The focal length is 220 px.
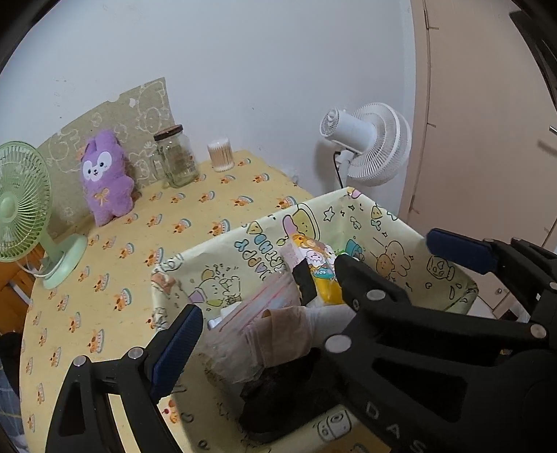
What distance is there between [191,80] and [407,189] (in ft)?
3.80

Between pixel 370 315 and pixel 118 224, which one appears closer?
pixel 370 315

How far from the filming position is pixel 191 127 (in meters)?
0.54

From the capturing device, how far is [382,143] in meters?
0.57

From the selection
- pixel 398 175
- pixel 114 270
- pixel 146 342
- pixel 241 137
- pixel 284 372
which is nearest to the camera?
pixel 284 372

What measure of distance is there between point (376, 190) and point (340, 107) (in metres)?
0.53

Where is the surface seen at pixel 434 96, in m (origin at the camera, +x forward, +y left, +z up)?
(0.704, -0.691, 0.613)

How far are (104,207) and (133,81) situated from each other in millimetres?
323

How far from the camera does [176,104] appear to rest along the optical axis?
480 mm

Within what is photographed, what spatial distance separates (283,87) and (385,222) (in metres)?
0.60

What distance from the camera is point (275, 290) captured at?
6.46 inches

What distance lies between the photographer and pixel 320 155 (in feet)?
2.62

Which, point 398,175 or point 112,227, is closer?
point 112,227

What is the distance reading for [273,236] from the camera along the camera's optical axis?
0.617 feet

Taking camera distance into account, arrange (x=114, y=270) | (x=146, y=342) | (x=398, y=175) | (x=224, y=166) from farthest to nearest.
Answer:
(x=398, y=175)
(x=224, y=166)
(x=114, y=270)
(x=146, y=342)

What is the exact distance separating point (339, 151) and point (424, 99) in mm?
623

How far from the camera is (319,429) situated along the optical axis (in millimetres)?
66

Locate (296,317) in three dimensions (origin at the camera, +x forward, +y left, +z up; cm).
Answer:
(11.7, -1.0, -5.0)

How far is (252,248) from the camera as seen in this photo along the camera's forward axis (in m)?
0.18

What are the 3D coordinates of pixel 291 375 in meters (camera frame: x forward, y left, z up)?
(0.116, -0.008, -0.091)

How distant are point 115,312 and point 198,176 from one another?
14.86 inches

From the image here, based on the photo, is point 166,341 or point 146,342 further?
point 146,342

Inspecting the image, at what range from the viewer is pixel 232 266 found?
0.593ft
